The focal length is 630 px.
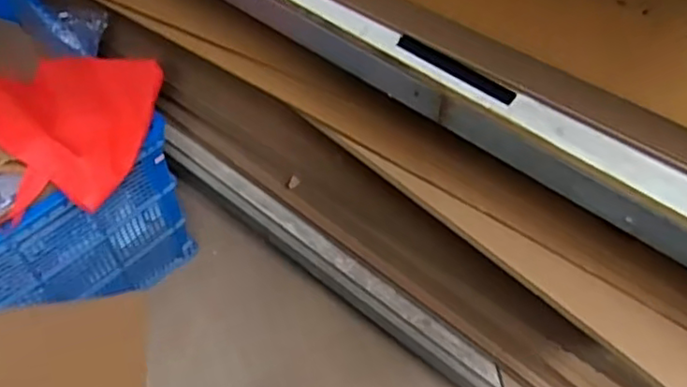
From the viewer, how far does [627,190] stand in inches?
29.98

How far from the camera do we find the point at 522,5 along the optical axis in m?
0.985

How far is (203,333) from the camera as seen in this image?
5.214ft

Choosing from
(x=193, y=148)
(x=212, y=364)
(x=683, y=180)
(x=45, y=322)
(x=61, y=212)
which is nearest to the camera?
(x=45, y=322)

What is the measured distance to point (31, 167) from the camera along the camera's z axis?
107.5cm

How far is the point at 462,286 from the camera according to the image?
129.2 cm

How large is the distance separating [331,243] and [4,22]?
1.051m

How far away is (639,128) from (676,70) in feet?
0.528

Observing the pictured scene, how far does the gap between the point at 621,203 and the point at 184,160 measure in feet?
3.691

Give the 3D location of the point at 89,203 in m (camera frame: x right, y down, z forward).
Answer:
(-0.449, 0.018, 1.087)

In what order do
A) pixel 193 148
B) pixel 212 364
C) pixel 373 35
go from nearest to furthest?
pixel 373 35 → pixel 212 364 → pixel 193 148

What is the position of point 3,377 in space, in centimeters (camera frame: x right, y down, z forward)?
(-34.9, 18.7, 63.6)

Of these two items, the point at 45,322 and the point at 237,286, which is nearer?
the point at 45,322

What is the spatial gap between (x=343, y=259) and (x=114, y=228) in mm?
511

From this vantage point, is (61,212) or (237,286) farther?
(237,286)

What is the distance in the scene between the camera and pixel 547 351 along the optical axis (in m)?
1.218

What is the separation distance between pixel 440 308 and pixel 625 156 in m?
0.639

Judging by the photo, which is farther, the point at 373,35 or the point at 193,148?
the point at 193,148

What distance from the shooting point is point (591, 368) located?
1182 mm

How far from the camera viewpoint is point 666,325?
910mm

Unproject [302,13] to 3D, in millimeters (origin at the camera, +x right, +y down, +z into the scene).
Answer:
(-63, -270, 931)

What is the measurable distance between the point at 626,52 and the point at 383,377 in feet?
2.777

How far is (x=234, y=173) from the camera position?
1.565 meters
